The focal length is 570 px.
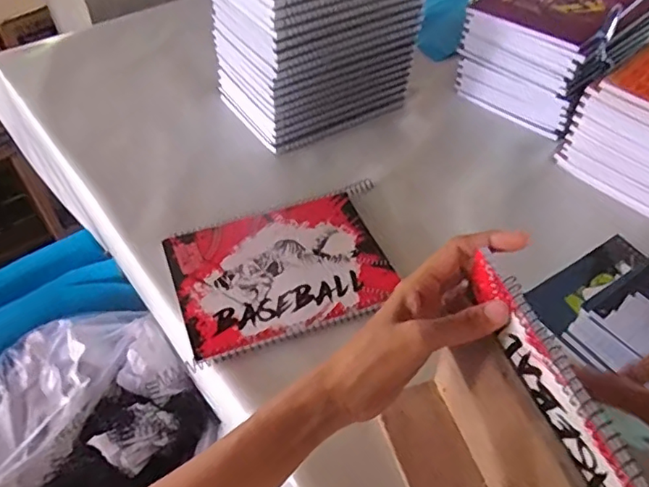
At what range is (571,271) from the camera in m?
0.533

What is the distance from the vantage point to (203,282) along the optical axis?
51.9 cm

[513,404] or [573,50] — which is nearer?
[513,404]

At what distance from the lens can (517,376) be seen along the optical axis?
0.339 m

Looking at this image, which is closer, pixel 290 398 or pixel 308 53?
pixel 290 398

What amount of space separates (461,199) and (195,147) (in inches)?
11.87

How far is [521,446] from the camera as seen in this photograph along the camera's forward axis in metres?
0.341

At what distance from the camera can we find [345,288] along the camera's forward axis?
0.516 metres

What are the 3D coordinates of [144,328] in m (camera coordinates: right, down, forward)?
(-0.190, 0.090, 0.596)

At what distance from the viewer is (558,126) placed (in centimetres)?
66.1

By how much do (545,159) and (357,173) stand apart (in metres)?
0.218

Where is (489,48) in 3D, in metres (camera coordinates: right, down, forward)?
(0.197, -0.233, 0.676)

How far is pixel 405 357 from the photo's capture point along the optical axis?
0.332 meters

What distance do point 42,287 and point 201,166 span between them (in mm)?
213

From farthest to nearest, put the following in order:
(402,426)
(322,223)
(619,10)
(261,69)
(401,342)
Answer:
(261,69)
(619,10)
(322,223)
(402,426)
(401,342)

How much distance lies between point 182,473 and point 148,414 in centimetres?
23.1

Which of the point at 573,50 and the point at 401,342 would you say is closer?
the point at 401,342

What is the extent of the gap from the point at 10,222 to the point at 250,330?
4.362ft

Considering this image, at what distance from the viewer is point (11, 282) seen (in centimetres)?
59.6

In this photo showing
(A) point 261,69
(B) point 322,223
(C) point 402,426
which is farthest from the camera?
(A) point 261,69

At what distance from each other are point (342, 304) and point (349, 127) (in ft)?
0.895

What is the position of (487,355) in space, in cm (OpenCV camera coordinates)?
(10.2, 7.0, 35.6)

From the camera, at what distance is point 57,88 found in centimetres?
72.8
